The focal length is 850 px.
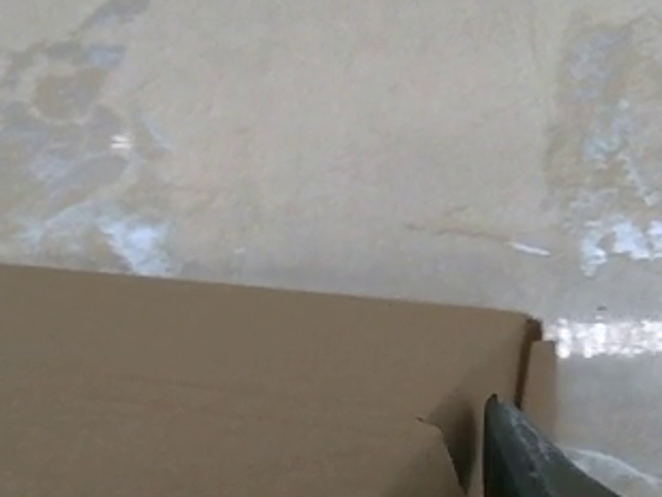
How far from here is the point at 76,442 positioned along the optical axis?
0.122m

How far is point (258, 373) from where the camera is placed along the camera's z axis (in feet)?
0.522

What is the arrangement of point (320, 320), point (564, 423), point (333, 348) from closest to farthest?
point (333, 348) < point (320, 320) < point (564, 423)

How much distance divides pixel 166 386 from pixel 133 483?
0.046 meters

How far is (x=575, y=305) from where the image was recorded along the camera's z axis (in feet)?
0.787

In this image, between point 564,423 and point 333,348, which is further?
point 564,423

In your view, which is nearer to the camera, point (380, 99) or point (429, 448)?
point (429, 448)

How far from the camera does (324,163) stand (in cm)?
27.7

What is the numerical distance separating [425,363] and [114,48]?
19.8cm

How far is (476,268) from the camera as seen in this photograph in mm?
252

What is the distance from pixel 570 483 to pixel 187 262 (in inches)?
7.97

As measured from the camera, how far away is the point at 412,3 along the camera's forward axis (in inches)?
11.04

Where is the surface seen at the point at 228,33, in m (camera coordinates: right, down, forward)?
(-0.035, -0.073, 0.300)

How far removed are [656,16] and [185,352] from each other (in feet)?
0.577

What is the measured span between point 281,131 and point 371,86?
0.033 metres

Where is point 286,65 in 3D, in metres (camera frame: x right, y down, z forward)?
(-0.014, -0.061, 0.290)

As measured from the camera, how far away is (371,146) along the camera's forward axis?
27.3 cm

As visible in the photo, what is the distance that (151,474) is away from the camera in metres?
0.108

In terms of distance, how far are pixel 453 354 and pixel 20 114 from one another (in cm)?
21.0

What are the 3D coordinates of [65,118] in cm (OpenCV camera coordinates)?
(-9.4, -4.5, 31.3)

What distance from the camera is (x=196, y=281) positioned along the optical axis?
10.16 inches

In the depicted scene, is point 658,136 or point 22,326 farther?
point 658,136

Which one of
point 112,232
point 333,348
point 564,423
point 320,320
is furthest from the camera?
point 112,232
